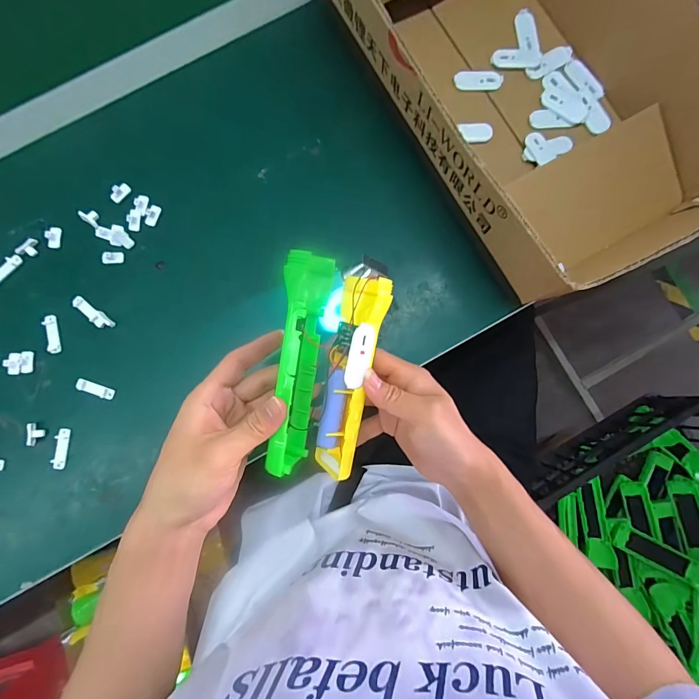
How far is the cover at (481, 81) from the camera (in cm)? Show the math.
Edges: (453, 80), (503, 80)
Real size ≈ 5.1 cm
Apparent size = 503 - 453 = 50 px
Focal length ≈ 360 px
Depth = focal length × real size / apparent size = 360 × 5.1 / 50 = 36.7 cm
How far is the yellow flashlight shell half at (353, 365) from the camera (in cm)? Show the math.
Edges: (371, 275), (330, 476)
Real size ≈ 16.4 cm
Apparent size = √((371 - 330)² + (476 - 275)²) = 205 px
Depth = focal length × real size / apparent size = 360 × 16.4 / 205 = 28.8 cm
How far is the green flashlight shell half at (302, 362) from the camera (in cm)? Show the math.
Edges: (310, 252), (288, 474)
Real size ≈ 16.6 cm
Apparent size = √((310 - 288)² + (474 - 252)²) = 223 px
Depth = focal length × real size / apparent size = 360 × 16.6 / 223 = 26.8 cm
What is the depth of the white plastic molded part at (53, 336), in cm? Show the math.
Edges: (48, 315), (55, 354)
Real size ≈ 3.9 cm
Apparent size = √((55 - 48)² + (354 - 315)²) = 40 px
Depth = focal length × real size / apparent size = 360 × 3.9 / 40 = 35.1 cm
